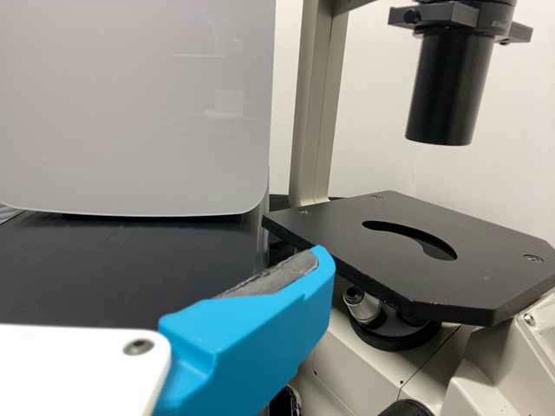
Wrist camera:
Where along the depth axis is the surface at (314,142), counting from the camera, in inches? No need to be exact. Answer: About 19 inches
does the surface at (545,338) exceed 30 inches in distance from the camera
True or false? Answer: False
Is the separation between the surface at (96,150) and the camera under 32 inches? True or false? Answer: True
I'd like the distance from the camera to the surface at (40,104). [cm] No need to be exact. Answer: About 46 centimetres
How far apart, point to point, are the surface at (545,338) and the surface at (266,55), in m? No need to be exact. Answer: About 0.37 metres
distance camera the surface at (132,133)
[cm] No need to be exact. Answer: About 48 centimetres
